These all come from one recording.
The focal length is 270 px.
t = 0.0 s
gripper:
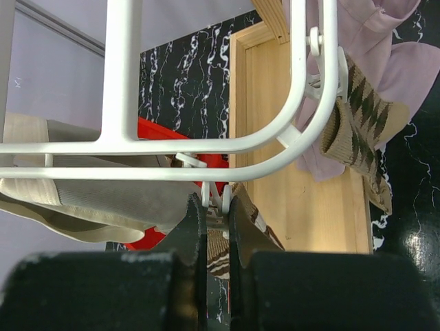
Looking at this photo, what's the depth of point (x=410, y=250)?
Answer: 15.5 inches
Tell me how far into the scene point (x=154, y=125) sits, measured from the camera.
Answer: 25.5 inches
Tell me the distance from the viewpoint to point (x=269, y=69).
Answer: 22.6 inches
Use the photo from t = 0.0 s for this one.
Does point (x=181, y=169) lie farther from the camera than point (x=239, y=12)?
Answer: No
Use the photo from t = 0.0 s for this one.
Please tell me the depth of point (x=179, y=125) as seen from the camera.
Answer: 28.0 inches
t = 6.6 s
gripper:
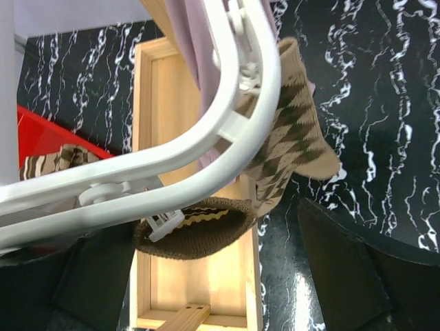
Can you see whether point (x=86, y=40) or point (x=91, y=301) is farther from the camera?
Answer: Point (x=86, y=40)
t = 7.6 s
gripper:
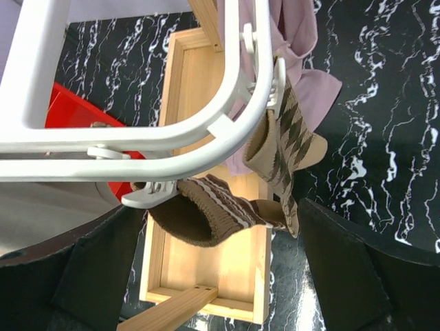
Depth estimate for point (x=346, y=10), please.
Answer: 21.2 inches
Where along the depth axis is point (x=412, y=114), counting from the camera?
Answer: 18.2 inches
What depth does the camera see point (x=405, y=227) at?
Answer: 17.0 inches
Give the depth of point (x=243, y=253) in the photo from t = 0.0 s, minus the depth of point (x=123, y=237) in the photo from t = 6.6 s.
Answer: -1.8 inches
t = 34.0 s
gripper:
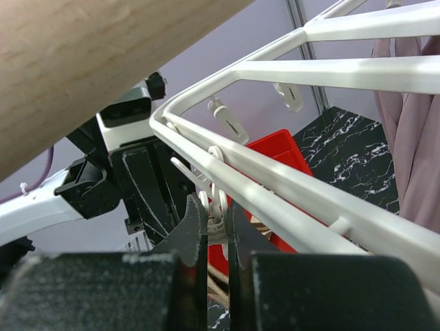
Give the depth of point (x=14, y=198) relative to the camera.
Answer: 14.8 inches
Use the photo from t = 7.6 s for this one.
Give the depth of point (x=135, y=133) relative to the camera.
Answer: 4.1 inches
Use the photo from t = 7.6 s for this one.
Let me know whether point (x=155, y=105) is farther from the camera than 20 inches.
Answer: Yes
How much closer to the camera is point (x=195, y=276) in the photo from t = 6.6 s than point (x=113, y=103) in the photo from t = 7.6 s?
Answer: 7.3 inches
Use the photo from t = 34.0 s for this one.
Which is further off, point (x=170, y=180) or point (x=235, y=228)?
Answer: Point (x=170, y=180)
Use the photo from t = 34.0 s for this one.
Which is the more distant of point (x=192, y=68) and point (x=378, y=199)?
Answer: Point (x=192, y=68)
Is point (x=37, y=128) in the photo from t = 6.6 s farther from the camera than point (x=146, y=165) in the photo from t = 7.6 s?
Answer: Yes
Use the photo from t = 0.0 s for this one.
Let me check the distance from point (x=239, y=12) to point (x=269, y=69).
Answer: 7.7 inches
